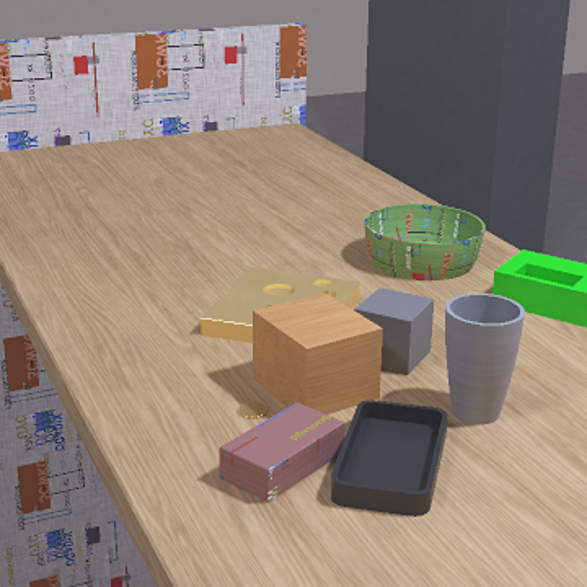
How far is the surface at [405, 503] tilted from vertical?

0°

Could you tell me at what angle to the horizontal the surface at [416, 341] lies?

90°

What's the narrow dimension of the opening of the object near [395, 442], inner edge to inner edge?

0.059 m

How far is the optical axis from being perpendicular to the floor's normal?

23°

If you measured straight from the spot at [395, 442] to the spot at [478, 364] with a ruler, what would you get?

0.082 m

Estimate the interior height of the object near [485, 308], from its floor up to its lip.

0.082 m

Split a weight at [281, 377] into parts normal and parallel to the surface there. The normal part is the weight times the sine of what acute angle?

0°

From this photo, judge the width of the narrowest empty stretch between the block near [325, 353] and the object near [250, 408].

0.015 m

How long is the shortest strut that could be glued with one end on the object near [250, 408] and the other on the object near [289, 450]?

0.033 m

